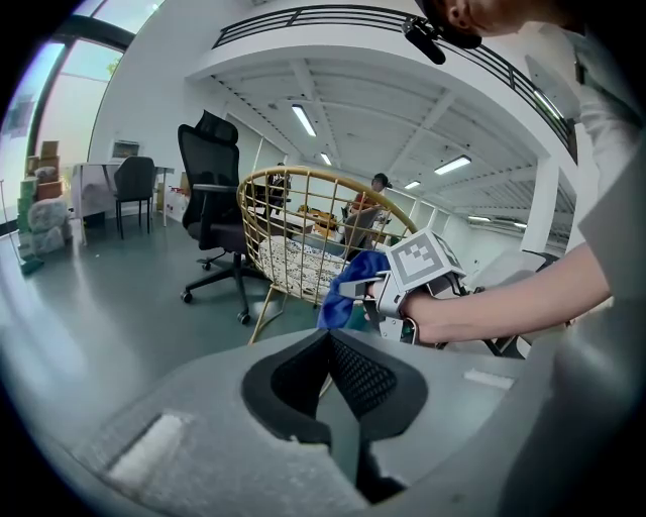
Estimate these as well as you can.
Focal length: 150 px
distance the cloth located at (x=335, y=309) and the point at (x=210, y=308)
Tell me briefly.
About 85.2 cm, straight-line.
Tell me the distance from the viewpoint to the point at (x=447, y=139). Tell me briefly.
166.9 cm or so.
